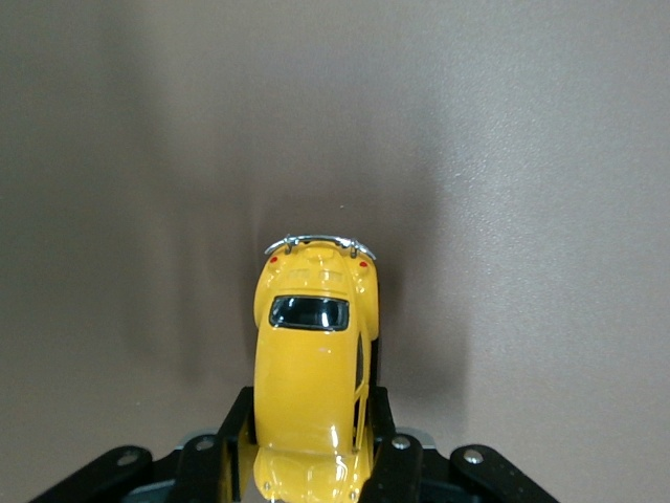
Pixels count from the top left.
Prompt: Let me know whether the car is farther from the camera than 60 mm. Answer yes or no.
Response: Yes

Prompt: How far back from the lens is point column 128, row 475 (millimetres)? Use a full sentence.
Response: Along the camera's viewing axis, point column 128, row 475 is 102 mm out.

